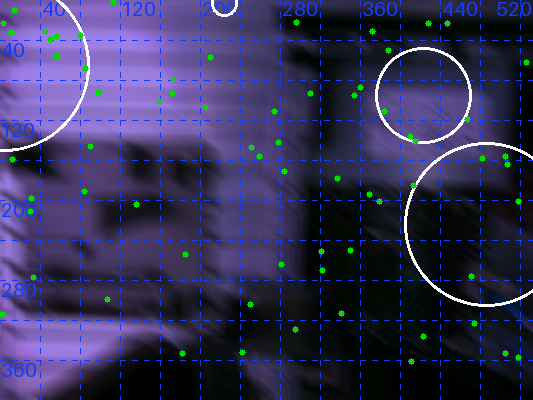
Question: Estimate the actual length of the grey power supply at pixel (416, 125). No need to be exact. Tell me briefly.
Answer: 119 mm or so.

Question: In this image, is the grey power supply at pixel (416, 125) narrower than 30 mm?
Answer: no

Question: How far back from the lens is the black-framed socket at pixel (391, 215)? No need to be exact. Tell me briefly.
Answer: About 349 mm from the camera.

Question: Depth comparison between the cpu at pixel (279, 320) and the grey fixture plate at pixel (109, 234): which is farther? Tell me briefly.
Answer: The grey fixture plate is the more distant one.

